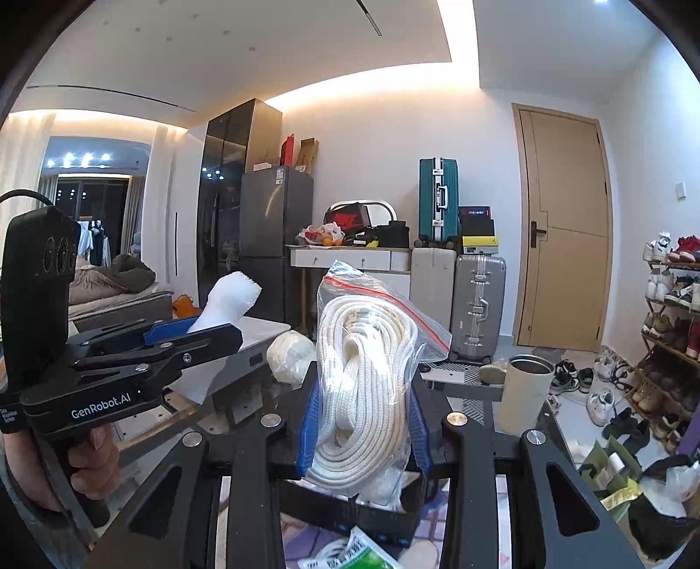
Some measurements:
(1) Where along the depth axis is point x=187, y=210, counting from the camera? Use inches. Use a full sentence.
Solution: Relative to the camera, point x=187, y=210 sits at a depth of 102.5 inches.
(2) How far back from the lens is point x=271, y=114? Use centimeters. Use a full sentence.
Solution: The z-distance from the camera to point x=271, y=114 is 228.8 centimeters.
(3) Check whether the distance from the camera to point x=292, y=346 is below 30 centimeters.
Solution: no
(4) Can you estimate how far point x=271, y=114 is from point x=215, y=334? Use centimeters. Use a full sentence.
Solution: In the real scene, point x=215, y=334 and point x=271, y=114 are separated by 313.1 centimeters, point to point.
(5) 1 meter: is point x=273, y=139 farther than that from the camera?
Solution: yes
